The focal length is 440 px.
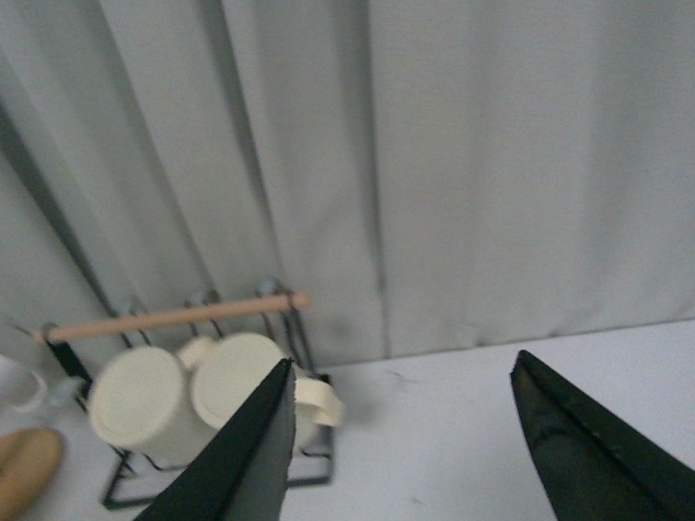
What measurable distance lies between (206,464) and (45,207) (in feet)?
1.40

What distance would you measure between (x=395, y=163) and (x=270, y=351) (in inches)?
6.95

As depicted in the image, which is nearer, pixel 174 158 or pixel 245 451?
pixel 245 451

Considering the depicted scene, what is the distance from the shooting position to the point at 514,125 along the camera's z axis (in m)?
0.34

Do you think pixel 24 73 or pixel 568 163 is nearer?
pixel 24 73

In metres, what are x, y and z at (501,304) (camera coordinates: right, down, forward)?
(0.166, 0.048, 0.467)

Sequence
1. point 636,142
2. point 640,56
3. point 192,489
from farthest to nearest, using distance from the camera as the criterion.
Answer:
point 636,142, point 640,56, point 192,489

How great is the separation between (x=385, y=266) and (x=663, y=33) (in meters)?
0.27

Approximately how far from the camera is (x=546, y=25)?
0.31 m

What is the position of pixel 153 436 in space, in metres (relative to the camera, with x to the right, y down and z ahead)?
(-0.138, 0.125, 0.307)

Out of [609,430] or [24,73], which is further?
[24,73]

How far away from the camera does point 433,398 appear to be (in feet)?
1.54

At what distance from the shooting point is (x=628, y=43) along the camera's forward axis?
0.31 metres

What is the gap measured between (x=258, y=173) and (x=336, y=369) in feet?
0.89

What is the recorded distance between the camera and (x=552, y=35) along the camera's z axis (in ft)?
1.01

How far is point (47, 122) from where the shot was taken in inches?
12.68

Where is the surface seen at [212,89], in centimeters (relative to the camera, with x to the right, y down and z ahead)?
(-9.7, -12.3, 31.3)

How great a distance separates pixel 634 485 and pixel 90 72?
0.38m

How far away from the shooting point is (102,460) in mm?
466

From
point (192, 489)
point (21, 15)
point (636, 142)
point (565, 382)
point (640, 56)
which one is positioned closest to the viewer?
point (192, 489)

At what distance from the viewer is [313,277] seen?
0.42m

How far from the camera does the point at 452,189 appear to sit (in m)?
0.37
